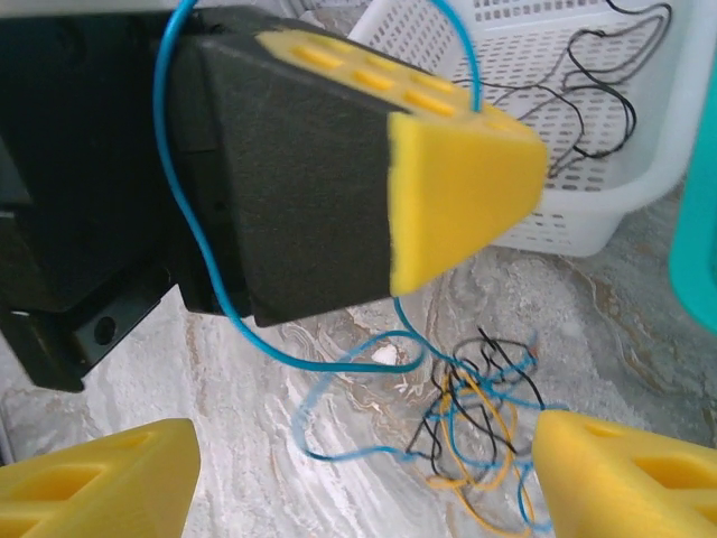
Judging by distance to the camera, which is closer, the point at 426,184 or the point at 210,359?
the point at 426,184

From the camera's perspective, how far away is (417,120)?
2.74 inches

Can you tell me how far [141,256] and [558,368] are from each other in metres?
0.255

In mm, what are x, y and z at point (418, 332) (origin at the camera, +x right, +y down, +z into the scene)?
(43, 46, 324)

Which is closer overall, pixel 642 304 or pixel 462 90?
pixel 462 90

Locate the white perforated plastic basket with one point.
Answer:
(627, 181)

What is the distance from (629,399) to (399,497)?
146 millimetres

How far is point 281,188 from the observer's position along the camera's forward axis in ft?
0.262

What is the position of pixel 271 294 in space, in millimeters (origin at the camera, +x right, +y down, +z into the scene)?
(-19, 5, 94)

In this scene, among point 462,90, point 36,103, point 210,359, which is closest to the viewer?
point 36,103

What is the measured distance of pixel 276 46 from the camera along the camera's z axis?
78mm

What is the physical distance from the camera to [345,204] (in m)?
0.079

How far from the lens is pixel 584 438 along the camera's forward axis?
0.076 m

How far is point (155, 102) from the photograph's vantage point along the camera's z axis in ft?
0.262

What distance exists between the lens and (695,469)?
6.9cm

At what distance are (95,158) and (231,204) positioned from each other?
0.078ft

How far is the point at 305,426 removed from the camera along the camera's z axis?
320mm

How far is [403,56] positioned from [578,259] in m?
0.257
